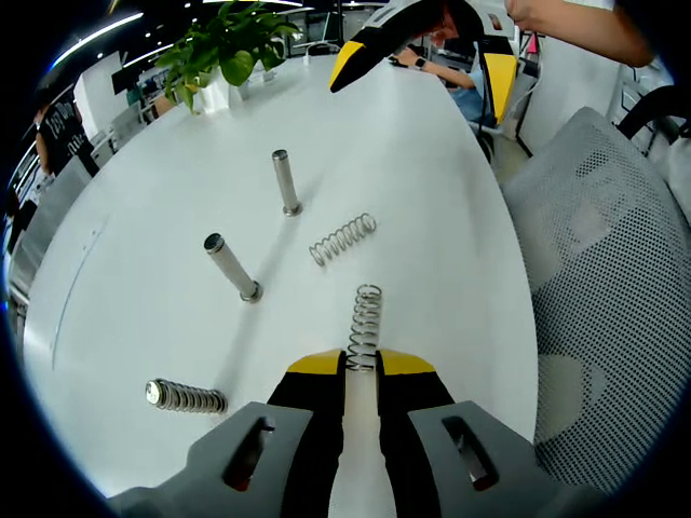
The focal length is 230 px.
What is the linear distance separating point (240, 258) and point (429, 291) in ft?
0.477

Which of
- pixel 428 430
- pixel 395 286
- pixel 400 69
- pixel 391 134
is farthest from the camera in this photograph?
pixel 400 69

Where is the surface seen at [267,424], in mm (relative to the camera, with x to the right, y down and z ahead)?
(-27, 52, 51)

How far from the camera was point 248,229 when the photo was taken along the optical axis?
18.4cm

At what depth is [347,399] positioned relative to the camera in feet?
0.365

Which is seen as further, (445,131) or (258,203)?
(445,131)

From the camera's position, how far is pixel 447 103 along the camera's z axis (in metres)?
0.423

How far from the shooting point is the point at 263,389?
0.368 ft

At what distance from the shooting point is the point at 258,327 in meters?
0.135

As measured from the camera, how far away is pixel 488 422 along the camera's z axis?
4.5cm

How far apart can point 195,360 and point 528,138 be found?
354.2 cm

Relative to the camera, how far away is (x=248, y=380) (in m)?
0.114

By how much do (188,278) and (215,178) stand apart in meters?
0.144

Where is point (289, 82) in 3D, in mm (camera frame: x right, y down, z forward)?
(-203, -536, 546)

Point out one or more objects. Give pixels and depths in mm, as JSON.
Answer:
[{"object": "spring", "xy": [366, 315], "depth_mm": 141}]

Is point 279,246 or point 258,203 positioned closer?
point 279,246

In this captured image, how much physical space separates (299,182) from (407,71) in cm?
85.7

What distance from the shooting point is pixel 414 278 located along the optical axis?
0.157 meters
